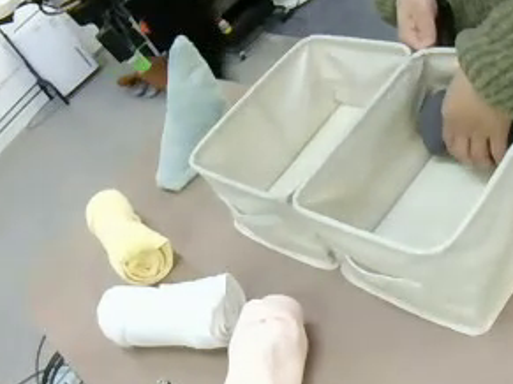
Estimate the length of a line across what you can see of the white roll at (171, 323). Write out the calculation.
Real span ≈ 7.7 cm
Endpoints: (171, 286), (171, 346)
Apparent span = 346 - 286 = 60 px
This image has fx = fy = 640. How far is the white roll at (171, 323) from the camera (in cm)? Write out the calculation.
Depth = focal length * real span / apparent span = 640 * 7.7 / 60 = 82.1 cm
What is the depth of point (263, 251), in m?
0.887
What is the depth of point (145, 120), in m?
3.286
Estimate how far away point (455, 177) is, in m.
0.814
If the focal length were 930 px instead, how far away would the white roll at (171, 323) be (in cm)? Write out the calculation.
Depth = focal length * real span / apparent span = 930 * 7.7 / 60 = 119.3 cm
